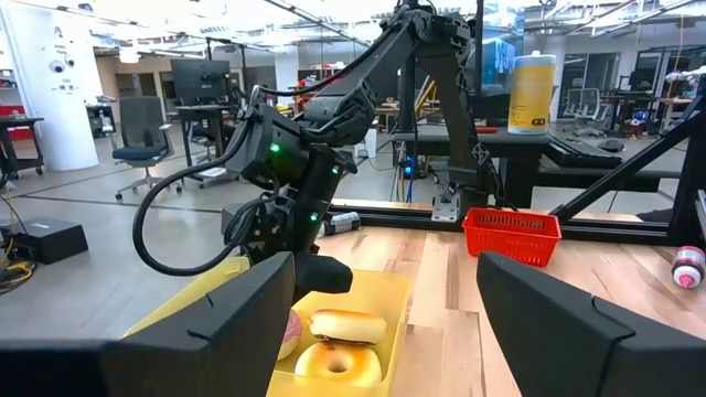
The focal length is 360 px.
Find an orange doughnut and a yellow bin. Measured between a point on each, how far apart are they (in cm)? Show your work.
Orange doughnut: at (344, 363), depth ≈ 34.4 cm
Yellow bin: at (378, 296), depth ≈ 44.5 cm
Gap across the image ≈ 5.5 cm
Depth gap = 44.5 - 34.4 = 10.1 cm
Straight-line distance = sqrt(gap across the image^2 + depth gap^2) = sqrt(5.5^2 + 10.1^2) = 11.5 cm
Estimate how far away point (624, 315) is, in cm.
6.6
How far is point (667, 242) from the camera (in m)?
0.637
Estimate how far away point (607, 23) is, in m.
4.498
